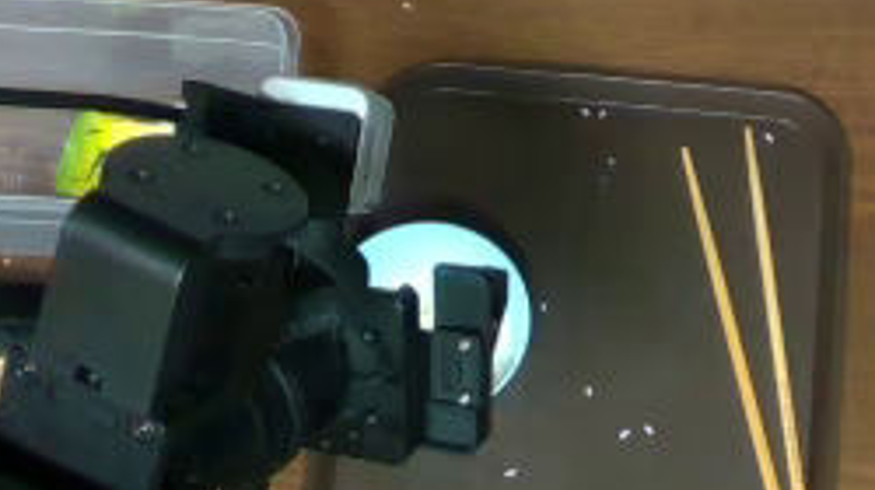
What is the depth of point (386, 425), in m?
0.549
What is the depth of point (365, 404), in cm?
55.0
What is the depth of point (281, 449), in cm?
51.5
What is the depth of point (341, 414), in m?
0.555
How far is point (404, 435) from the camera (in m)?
0.548
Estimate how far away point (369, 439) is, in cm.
55.5
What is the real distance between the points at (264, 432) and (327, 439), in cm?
6.3
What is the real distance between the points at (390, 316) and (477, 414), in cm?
5.2
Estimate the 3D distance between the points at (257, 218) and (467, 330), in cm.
13.4
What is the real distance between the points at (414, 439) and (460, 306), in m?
0.049
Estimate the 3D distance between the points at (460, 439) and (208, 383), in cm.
13.8
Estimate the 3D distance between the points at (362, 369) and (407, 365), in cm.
1.8
